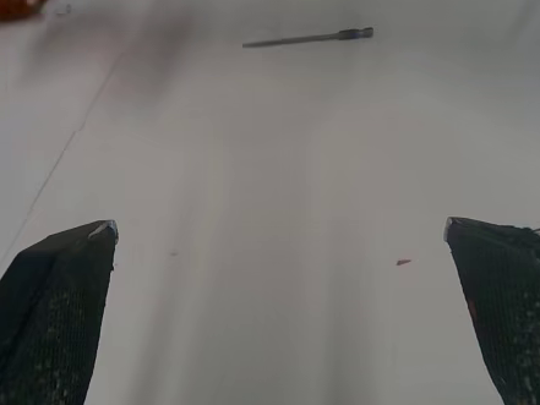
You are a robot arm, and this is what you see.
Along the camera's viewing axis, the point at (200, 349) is 233 millimetres out.
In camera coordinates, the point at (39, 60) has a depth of 416 millimetres.
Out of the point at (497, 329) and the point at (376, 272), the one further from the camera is the point at (376, 272).
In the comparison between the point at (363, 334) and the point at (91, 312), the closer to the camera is the point at (91, 312).
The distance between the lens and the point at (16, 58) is 426 millimetres.
